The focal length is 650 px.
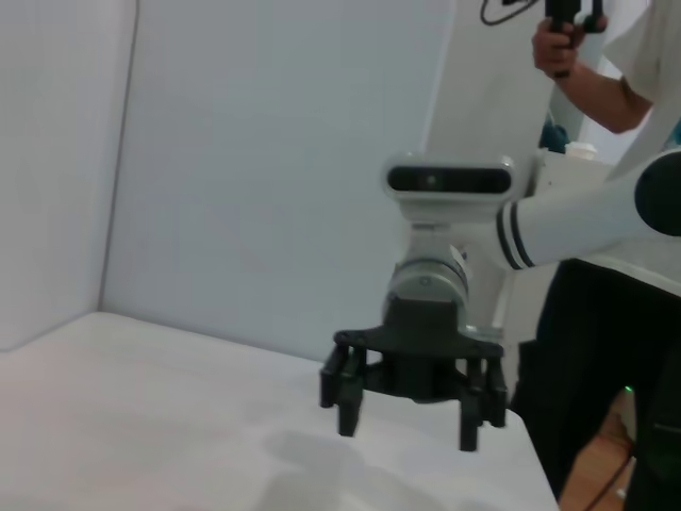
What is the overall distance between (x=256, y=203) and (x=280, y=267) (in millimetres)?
90

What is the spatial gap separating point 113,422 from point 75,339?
8.27 inches

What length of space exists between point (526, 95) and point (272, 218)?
4.223 ft

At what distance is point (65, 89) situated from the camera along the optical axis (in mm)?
699

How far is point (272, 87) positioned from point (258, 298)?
0.901 ft

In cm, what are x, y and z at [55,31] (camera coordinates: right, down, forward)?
(-27.9, -22.9, 65.7)

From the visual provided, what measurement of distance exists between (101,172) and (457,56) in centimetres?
133.8

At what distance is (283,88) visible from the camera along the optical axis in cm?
81.8

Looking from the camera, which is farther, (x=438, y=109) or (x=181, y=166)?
(x=438, y=109)

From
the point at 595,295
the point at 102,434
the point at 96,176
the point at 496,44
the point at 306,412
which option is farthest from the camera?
the point at 496,44

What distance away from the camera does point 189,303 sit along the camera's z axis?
879 millimetres

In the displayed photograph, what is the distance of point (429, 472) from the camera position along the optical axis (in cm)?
63.5

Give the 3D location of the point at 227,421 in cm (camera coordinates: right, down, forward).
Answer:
(-10.7, 16.3, 65.3)

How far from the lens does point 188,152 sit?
33.22 inches

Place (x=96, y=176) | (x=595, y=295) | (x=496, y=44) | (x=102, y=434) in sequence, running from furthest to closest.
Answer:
1. (x=496, y=44)
2. (x=595, y=295)
3. (x=96, y=176)
4. (x=102, y=434)

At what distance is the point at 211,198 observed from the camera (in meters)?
0.851

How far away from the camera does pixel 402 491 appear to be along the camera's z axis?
0.587 metres

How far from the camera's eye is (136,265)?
34.53 inches

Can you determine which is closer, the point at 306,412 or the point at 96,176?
the point at 306,412

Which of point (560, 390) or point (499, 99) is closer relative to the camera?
point (560, 390)

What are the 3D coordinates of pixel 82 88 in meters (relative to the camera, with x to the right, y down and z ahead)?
(-0.281, -0.191, 0.733)

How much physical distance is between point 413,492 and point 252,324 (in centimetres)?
36.0

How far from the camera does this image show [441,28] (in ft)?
2.592
